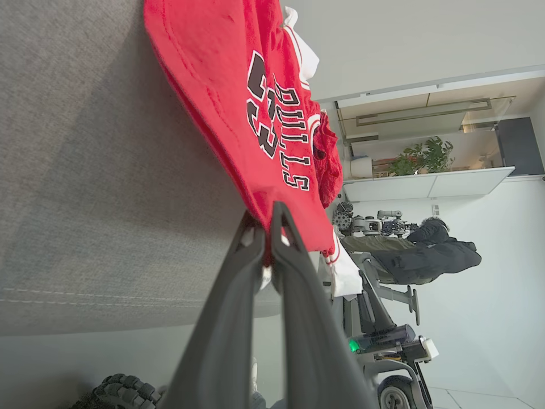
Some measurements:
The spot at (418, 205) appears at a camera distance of 136 inches.
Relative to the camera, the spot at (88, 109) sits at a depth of 5 inches.
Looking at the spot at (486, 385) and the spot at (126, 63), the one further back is the spot at (486, 385).
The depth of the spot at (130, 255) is 7 inches.
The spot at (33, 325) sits 5 inches from the camera.
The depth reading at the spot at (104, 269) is 6 inches.
